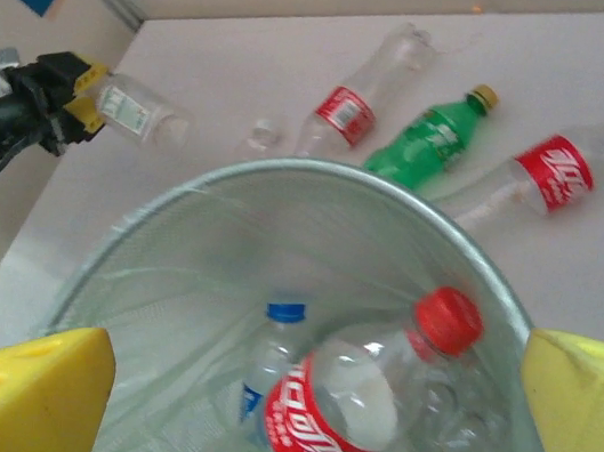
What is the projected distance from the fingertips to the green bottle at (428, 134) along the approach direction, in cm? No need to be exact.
approximately 37 cm

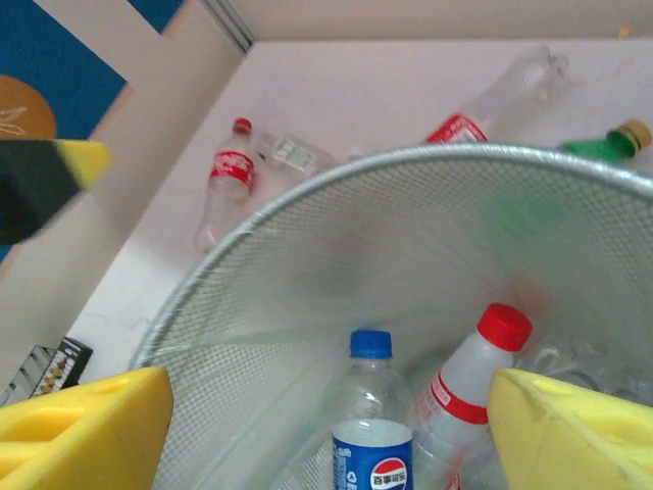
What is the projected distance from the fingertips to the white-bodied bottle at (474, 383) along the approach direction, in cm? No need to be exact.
approximately 13 cm

